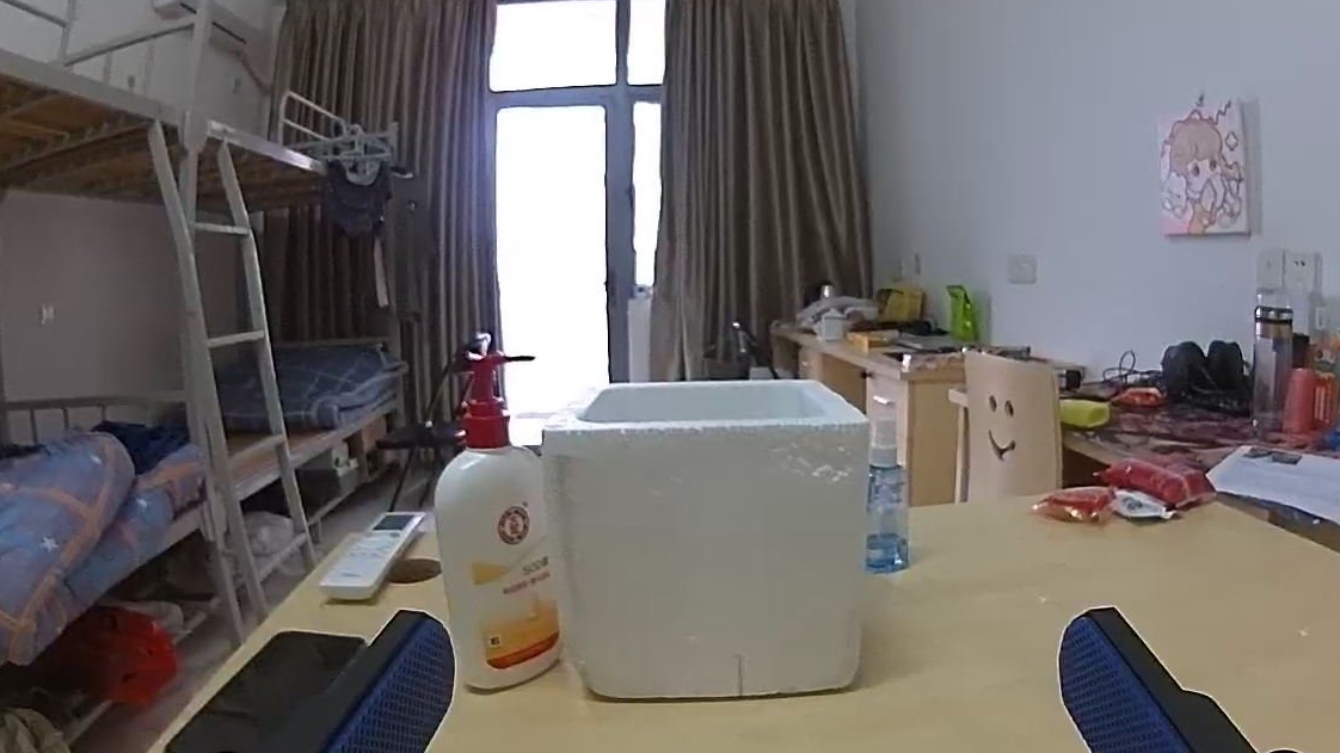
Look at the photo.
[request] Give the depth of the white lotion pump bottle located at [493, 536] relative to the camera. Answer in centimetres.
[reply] 38.5 cm
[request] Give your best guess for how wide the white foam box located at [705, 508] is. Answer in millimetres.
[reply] 166 mm
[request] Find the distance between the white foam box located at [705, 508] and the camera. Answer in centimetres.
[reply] 37.7 cm
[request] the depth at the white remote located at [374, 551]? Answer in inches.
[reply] 21.8 in
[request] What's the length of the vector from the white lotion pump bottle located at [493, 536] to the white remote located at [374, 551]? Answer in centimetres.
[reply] 25.1 cm
